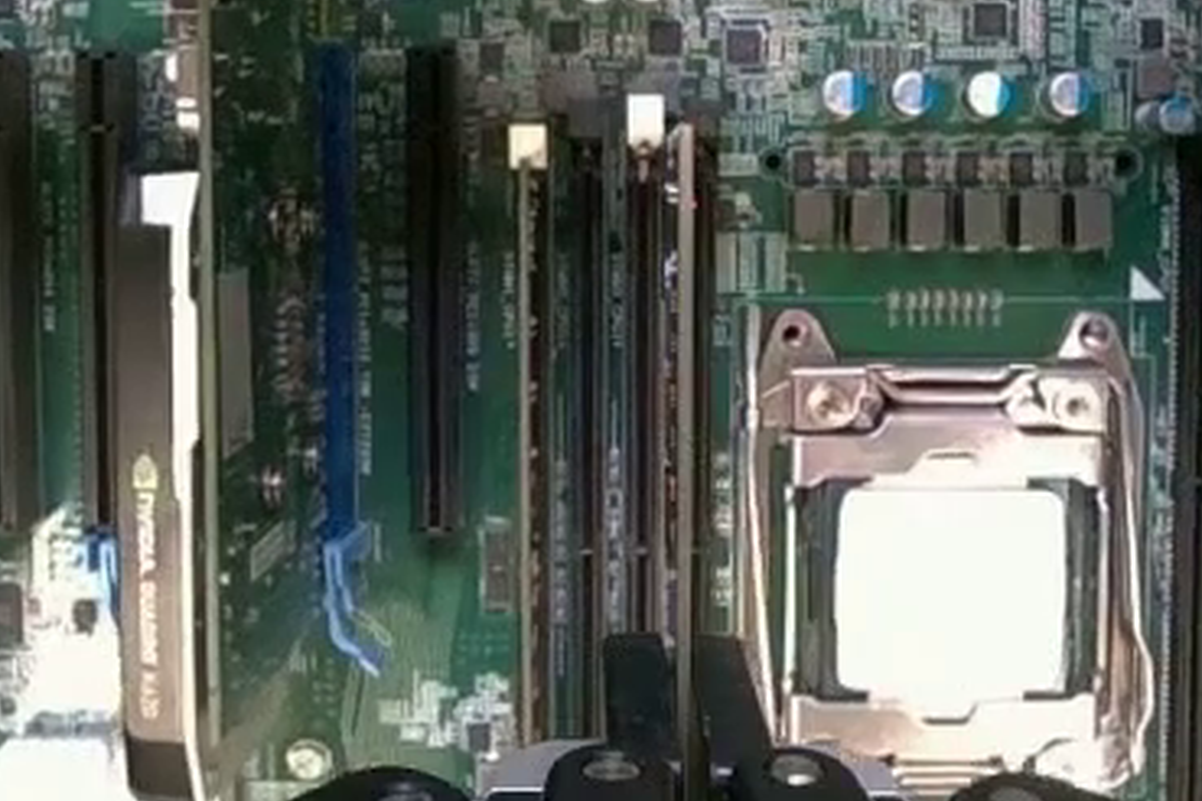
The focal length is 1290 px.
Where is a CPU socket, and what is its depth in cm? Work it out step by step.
Location: (946, 600)
Endpoints: (747, 553), (1138, 553)
Size in pixels = 1138 - 747 = 391 px
Physical size ≈ 7.4 cm
Depth = focal length × physical size / size in pixels = 1290 × 7.4 / 391 = 24.4 cm
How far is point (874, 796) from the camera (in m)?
0.107
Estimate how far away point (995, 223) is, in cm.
23.5
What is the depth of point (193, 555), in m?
0.175
